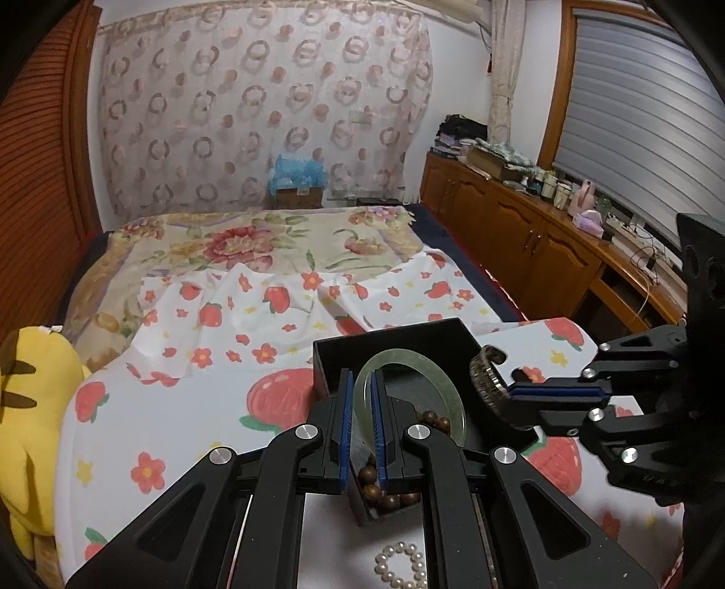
Q1. Can you tell how far the spot at pixel column 339, row 462 is from the camera in mm? No need to be exact.
A1. Depth: 70mm.

Q2. Work out how far the spot at pixel column 389, row 260 is from the camera's viewpoint. (in mm) No need to be exact.
A2. I'd estimate 954mm.

Q3. Camera-wise, the spot at pixel column 359, row 288 or the spot at pixel column 375, row 256, which is closer?
A3. The spot at pixel column 359, row 288 is the nearer one.

